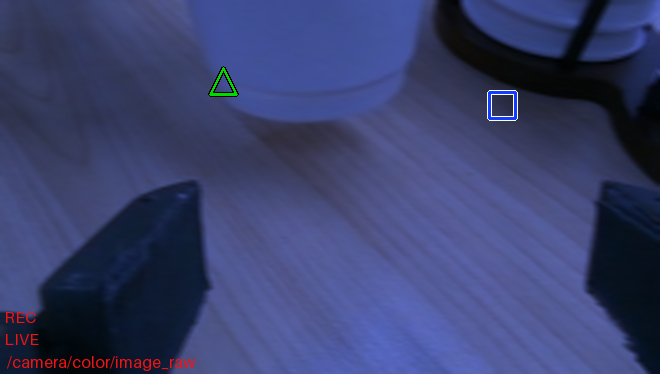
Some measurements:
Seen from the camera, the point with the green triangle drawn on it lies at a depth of 0.153 m.
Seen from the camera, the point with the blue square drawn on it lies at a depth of 0.210 m.
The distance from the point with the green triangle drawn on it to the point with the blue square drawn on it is 0.118 m.
